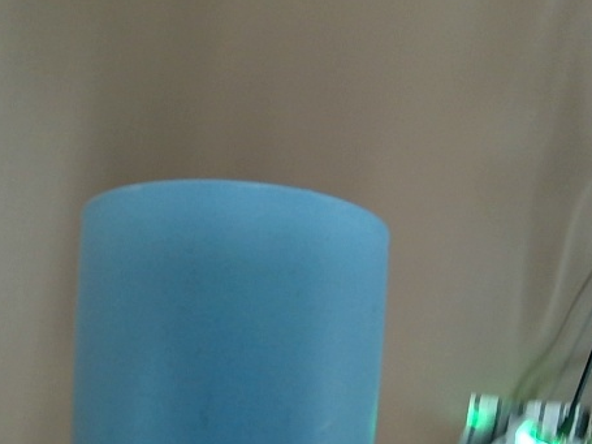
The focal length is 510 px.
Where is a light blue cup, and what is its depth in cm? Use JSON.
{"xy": [229, 324], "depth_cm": 9.7}
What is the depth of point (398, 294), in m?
0.501
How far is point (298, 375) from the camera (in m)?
0.101
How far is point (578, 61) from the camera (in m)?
0.557
